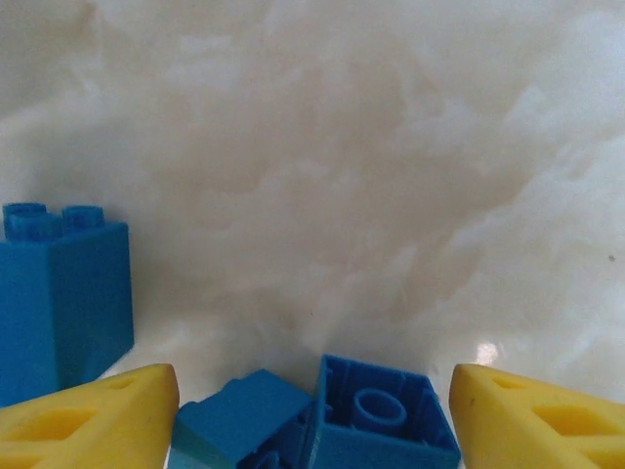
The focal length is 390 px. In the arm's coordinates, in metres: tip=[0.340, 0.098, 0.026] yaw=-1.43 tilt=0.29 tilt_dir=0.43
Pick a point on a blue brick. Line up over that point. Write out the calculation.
Blue brick: pixel (65, 298)
Going straight down, the gripper lands at: (316, 374)
Gap right in the picture ~ -0.054 m
Gap up in the picture ~ 0.023 m
Picture right, in the arm's axes = (cos(yaw), sin(yaw)) = (cos(-1.43), sin(-1.43)) = (0.140, -0.990)
Picture up, in the arm's axes = (-sin(yaw), cos(yaw)) = (0.990, 0.140)
Move = gap right * picture right + gap up * picture up = -0.054 * (0.140, -0.990) + 0.023 * (0.990, 0.140) = (0.015, 0.057) m
Goal = tip + move = (0.340, 0.098) + (0.015, 0.057) = (0.355, 0.155) m
Length of the move = sqrt(0.015**2 + 0.057**2) = 0.059 m
Lined up already (within 0.02 m)? 0.059 >= 0.02, so no
